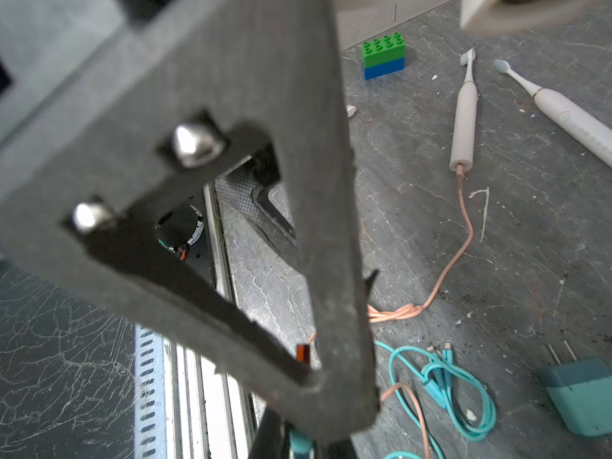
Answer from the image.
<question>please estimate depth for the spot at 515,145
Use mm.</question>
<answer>351 millimetres.</answer>
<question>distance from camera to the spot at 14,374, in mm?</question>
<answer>377 millimetres.</answer>
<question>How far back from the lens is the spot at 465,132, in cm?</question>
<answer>35.0 centimetres.</answer>
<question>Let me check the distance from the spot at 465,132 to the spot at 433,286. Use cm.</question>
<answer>18.8 centimetres.</answer>
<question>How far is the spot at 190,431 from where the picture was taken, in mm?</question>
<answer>294 millimetres.</answer>
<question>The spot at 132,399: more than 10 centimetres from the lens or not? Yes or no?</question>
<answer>Yes.</answer>
